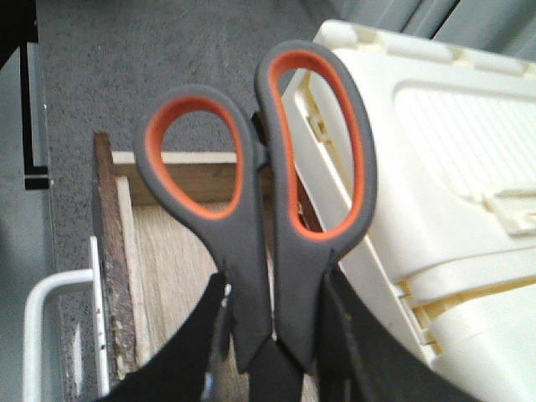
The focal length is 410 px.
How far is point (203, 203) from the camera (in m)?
0.330
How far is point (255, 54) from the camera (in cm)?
75.1
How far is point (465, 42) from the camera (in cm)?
82.2
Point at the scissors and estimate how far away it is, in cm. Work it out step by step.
Pixel: (231, 232)
Edge pixels: (207, 247), (375, 163)
Span in pixels = √((375 - 207)² + (247 - 163)²) = 188 px
True span ≈ 5.4 cm
Depth = focal length · true span / span in pixels = 410 · 5.4 / 188 = 11.8 cm
